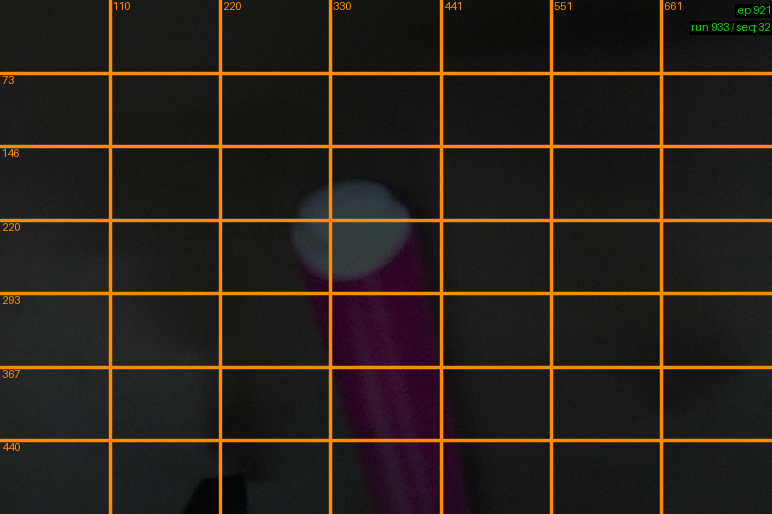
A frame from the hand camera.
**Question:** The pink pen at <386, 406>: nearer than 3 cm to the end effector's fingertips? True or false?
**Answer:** False

